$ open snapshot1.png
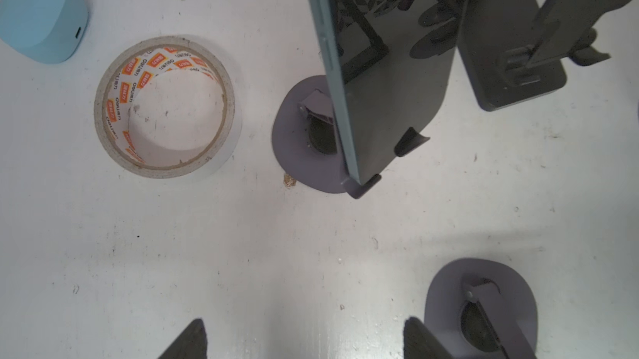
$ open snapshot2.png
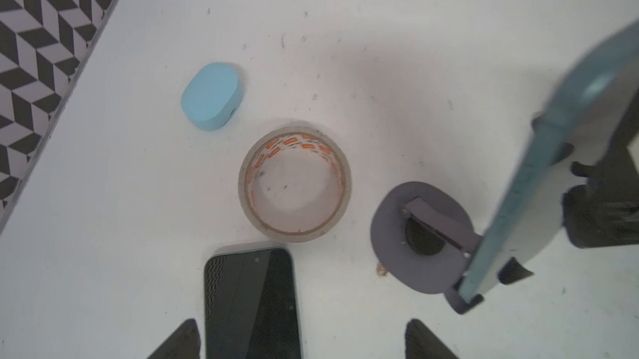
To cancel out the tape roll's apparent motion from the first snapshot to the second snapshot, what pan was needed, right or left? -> right
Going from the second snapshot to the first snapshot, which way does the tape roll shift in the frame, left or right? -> left
